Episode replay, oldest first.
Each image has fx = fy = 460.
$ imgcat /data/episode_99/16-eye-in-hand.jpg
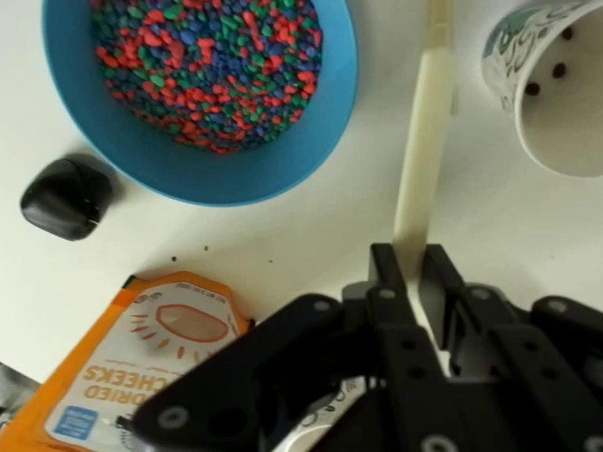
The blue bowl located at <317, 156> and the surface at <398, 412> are 22.9 centimetres apart.
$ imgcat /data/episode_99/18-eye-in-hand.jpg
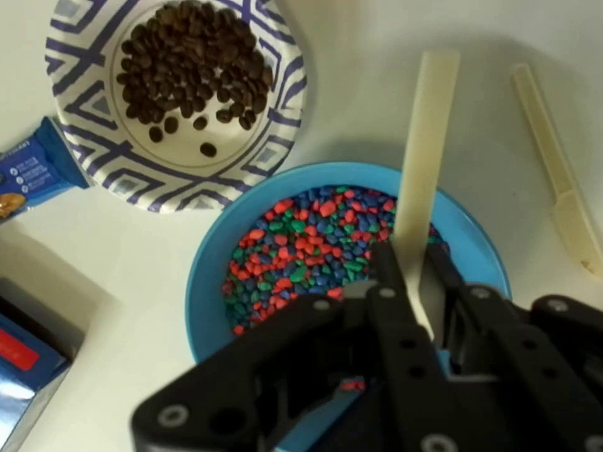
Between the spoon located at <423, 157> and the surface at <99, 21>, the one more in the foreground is the spoon located at <423, 157>.
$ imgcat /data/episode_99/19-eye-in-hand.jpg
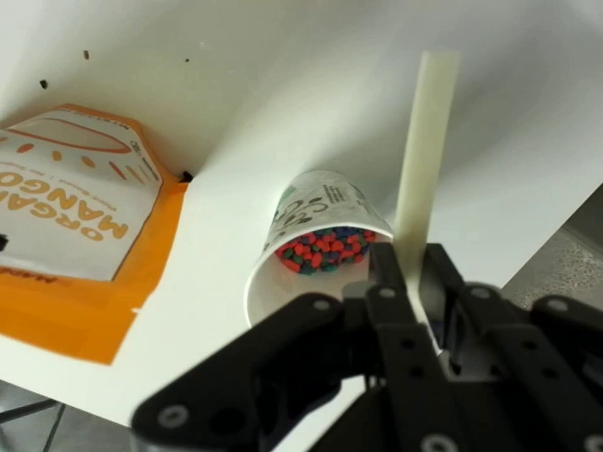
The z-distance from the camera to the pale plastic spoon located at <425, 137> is 14.8 centimetres.
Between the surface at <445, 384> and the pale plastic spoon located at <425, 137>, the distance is 8.7 centimetres.
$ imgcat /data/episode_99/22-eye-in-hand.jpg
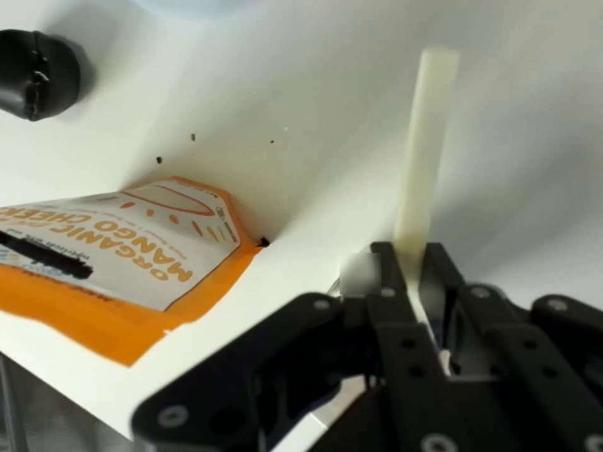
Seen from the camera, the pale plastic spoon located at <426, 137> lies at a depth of 14.4 centimetres.
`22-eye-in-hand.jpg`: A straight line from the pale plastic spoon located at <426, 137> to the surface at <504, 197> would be 17.9 centimetres long.
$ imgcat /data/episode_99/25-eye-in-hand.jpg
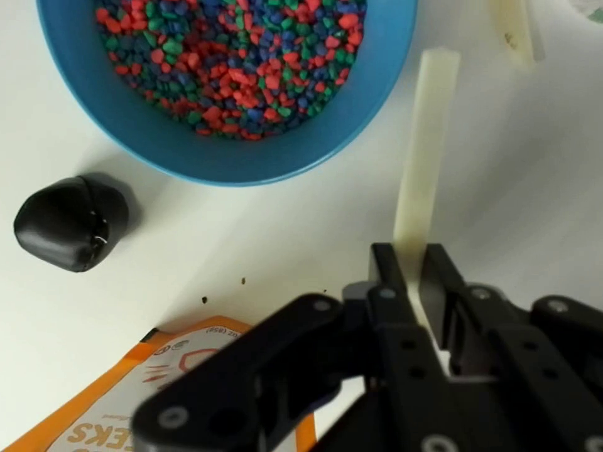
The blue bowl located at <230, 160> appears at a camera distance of 25.2 centimetres.
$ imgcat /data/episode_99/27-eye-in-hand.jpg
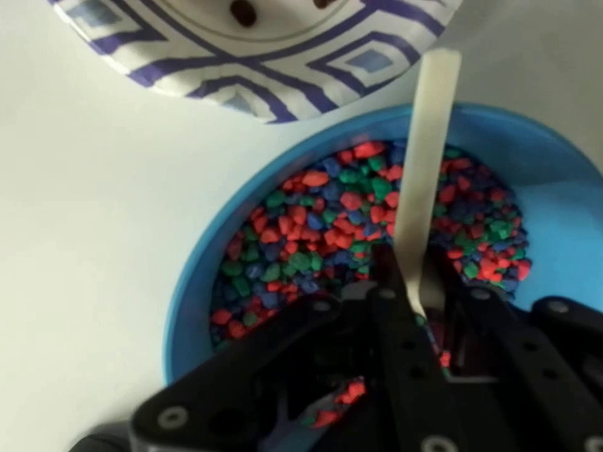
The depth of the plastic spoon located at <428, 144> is 14.2 centimetres.
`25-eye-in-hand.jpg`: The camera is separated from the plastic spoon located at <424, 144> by 14.4 centimetres.
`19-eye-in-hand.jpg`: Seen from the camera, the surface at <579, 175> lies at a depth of 32.0 centimetres.
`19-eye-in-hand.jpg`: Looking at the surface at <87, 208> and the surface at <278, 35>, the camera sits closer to the surface at <87, 208>.
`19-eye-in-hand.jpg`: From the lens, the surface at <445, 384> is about 8.4 centimetres away.
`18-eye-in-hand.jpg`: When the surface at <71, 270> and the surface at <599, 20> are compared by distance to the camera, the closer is the surface at <599, 20>.
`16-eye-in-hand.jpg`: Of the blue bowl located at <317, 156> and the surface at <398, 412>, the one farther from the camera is the blue bowl located at <317, 156>.
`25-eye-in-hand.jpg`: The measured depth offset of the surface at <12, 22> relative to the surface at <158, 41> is 4.2 centimetres.
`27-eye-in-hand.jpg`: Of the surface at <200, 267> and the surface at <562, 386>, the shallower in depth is the surface at <562, 386>.
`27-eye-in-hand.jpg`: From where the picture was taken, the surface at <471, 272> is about 18.9 centimetres away.
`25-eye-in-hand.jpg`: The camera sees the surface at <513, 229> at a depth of 29.4 centimetres.
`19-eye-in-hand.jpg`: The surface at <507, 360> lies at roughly 9.2 centimetres from the camera.
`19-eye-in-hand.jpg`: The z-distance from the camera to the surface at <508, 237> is 33.9 centimetres.
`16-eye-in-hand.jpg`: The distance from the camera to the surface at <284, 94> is 31.0 centimetres.
